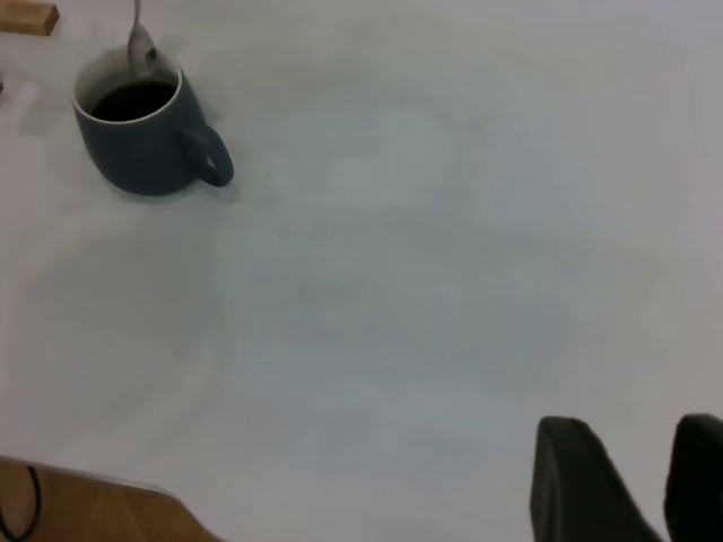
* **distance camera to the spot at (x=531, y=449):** 47.3 cm
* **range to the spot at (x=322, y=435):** 47.6 cm
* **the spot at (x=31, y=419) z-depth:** 47.8 cm
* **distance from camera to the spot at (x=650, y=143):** 61.6 cm
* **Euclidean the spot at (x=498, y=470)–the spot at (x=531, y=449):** 2.8 cm
